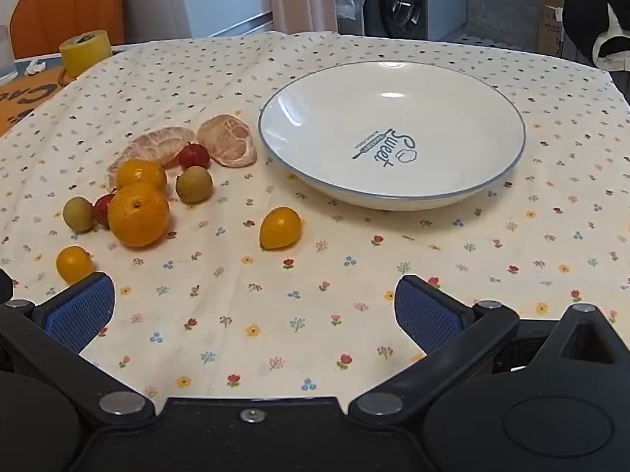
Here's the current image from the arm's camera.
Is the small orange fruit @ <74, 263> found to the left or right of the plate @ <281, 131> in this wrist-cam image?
left
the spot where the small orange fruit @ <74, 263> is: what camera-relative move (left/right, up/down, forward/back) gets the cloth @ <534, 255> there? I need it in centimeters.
29.5 to the left, 0.8 down and 3.4 forward
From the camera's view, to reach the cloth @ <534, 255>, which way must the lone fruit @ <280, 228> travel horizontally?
right
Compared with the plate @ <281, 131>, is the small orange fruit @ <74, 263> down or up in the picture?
down
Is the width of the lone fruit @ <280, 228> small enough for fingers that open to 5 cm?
yes
